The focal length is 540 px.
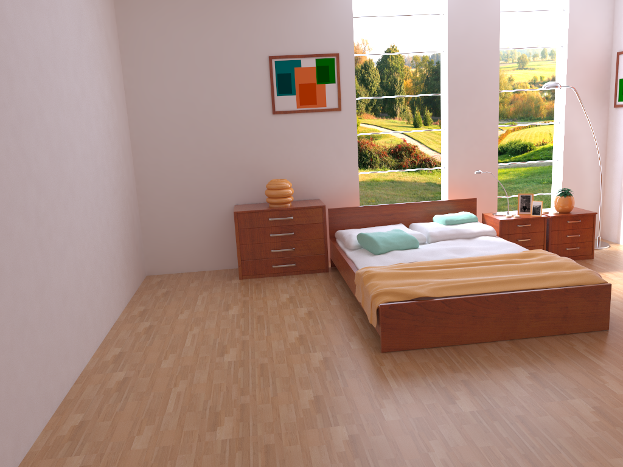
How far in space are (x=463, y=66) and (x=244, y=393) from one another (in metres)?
3.80

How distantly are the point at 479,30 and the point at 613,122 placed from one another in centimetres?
164

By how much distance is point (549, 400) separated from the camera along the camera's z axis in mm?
2549

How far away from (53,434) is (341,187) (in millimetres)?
3378

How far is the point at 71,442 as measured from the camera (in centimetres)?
242

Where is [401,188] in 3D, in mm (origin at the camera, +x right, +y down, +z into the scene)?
(1242, -623, 7418)

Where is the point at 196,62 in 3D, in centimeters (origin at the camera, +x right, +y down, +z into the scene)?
(-103, -153, 483)

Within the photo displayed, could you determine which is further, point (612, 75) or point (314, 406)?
point (612, 75)

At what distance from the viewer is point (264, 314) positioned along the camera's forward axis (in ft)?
12.9

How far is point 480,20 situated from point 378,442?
419 centimetres

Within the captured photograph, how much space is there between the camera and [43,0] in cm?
297

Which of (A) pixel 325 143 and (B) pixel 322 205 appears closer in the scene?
(B) pixel 322 205

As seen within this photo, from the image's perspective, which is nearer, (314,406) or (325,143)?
(314,406)

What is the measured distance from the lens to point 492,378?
9.15 feet

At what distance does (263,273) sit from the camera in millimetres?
4862

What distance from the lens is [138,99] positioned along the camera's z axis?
15.9 feet

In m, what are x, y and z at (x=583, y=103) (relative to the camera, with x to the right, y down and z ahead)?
(2.69, -1.29, 5.32)

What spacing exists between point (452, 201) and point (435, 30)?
3.03 metres

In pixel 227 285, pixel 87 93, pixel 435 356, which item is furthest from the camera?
pixel 227 285

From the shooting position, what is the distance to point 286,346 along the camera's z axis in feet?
10.9

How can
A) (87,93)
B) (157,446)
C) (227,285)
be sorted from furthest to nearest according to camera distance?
(227,285) > (87,93) > (157,446)

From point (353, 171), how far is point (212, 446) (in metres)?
3.34

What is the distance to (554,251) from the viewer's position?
4.83 m
